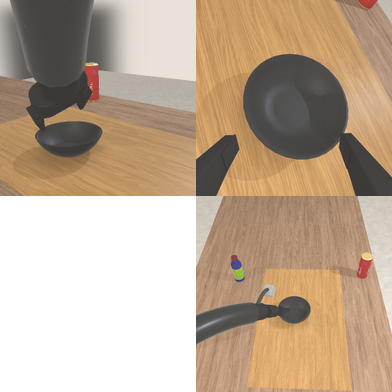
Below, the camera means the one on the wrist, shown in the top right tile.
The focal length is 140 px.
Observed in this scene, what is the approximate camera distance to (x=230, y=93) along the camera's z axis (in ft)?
0.67

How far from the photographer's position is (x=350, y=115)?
253 millimetres

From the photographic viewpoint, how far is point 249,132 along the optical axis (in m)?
0.19

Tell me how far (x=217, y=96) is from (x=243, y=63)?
0.216 ft

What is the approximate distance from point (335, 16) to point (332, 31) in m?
0.06

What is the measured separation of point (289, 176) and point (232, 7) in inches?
11.72

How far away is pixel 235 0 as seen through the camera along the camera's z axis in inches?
10.57

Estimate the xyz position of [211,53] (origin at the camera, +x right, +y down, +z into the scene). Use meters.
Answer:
(-0.125, -0.068, 0.217)

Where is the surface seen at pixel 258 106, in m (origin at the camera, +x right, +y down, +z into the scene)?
(-0.048, 0.012, 0.193)

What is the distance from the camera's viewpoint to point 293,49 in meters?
0.27

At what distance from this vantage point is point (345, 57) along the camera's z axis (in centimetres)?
30.5

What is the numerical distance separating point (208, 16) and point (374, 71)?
347mm

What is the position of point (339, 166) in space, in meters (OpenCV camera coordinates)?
(0.070, 0.104, 0.213)

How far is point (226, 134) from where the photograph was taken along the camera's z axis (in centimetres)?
18.4

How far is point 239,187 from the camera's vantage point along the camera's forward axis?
168mm

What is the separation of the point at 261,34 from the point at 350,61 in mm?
192

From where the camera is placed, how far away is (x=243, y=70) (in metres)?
0.22
